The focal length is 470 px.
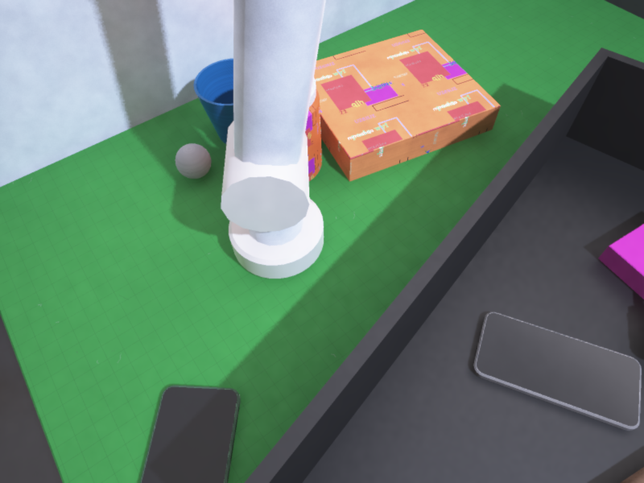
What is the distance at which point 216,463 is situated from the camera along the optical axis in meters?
0.401

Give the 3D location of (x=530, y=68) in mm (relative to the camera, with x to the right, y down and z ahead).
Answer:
(309, -256, 704)

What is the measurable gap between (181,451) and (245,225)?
20.4 centimetres

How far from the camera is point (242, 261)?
1.651ft

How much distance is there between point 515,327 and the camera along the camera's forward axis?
0.460m

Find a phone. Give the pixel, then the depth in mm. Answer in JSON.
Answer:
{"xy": [559, 370], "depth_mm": 435}

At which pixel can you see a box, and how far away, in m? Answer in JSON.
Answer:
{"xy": [397, 103], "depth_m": 0.606}

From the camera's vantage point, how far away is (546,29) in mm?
760

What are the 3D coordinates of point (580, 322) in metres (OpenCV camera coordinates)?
(0.256, 0.080, 0.470)

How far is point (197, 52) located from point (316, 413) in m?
0.521

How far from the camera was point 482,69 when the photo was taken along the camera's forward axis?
0.706m

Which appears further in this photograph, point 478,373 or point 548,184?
point 548,184

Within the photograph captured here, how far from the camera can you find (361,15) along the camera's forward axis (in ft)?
2.545

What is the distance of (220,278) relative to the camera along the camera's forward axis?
513mm

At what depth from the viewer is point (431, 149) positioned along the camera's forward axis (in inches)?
23.93

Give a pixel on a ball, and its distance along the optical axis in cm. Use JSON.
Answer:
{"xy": [193, 161], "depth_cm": 56.4}

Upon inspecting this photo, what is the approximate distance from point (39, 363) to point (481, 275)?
455 mm

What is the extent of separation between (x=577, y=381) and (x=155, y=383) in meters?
0.389

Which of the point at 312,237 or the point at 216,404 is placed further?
the point at 312,237

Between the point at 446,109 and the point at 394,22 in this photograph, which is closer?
the point at 446,109
